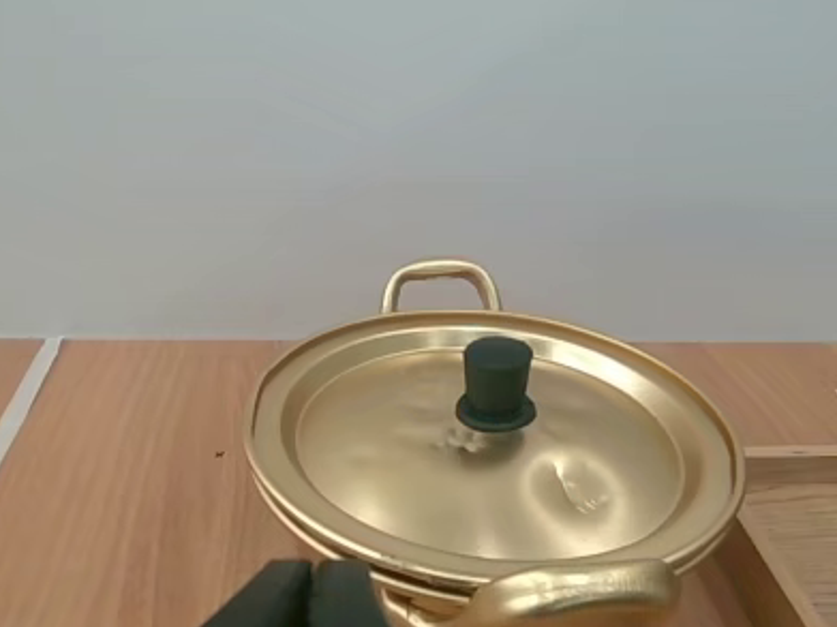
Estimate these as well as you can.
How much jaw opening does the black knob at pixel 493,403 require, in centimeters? 2.1 centimetres
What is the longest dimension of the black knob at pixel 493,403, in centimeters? 3.2 centimetres
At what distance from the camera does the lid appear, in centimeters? 27.0 centimetres
